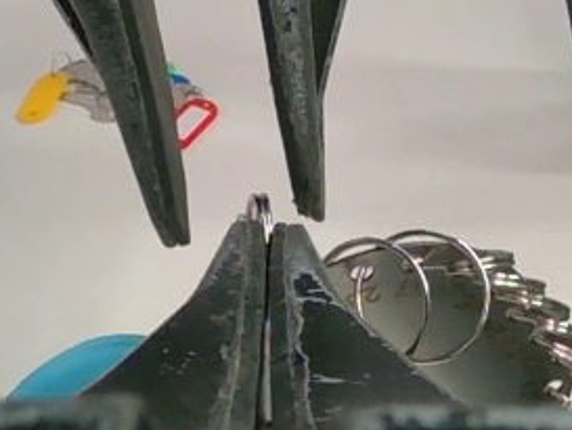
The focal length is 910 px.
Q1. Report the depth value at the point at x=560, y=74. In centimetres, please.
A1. 54 cm.

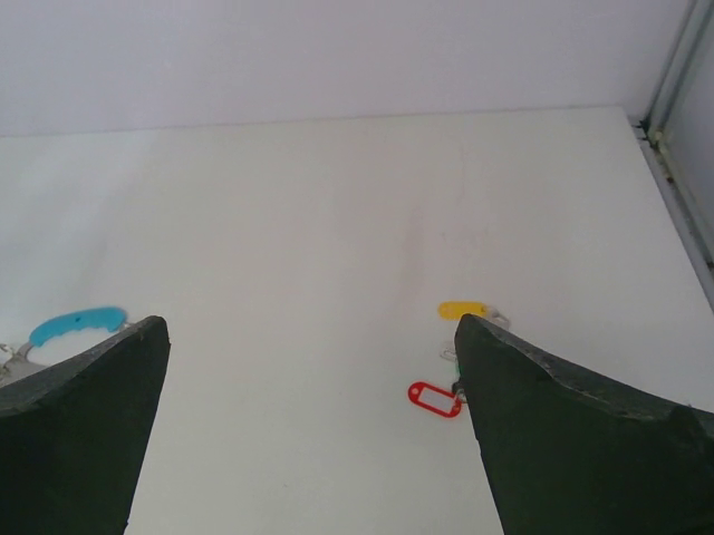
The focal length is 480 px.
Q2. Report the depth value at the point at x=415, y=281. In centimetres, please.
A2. 53 cm.

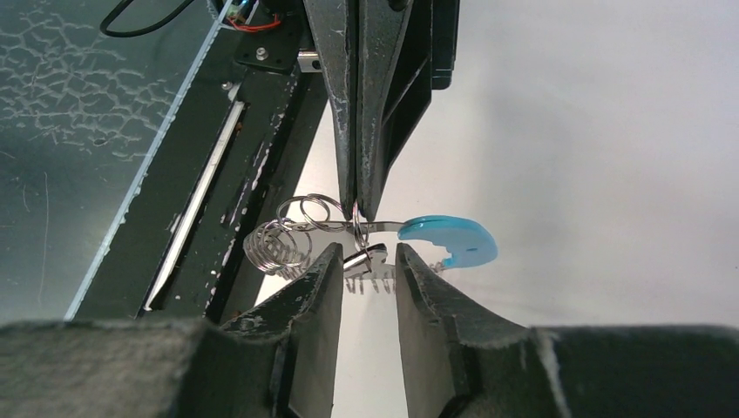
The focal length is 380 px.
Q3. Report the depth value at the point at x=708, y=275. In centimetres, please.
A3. 33 cm.

